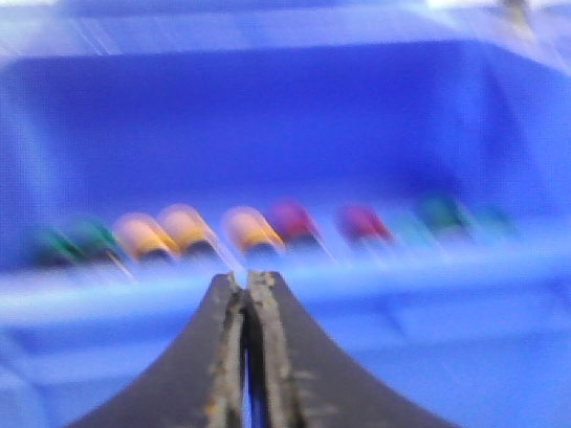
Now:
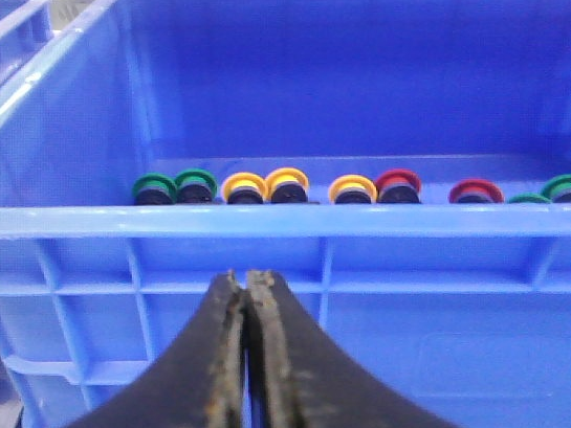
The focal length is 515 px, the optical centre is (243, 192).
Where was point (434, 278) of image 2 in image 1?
hidden
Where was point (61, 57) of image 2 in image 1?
out of view
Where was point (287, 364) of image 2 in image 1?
on the gripper
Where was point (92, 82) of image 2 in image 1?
out of view
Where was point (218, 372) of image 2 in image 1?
on the gripper
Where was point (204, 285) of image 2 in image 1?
[88, 361]
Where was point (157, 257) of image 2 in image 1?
[36, 339]
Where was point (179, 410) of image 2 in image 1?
on the gripper
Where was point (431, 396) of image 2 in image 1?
out of view
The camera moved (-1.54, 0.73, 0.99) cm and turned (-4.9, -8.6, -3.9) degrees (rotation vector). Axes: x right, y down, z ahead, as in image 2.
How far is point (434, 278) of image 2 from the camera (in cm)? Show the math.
Same point in image 1: hidden, so can't triangulate
Estimated depth ≈ 17.7 cm
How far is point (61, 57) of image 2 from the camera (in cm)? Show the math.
Same point in image 1: out of view, so can't triangulate
Estimated depth ≈ 28.9 cm
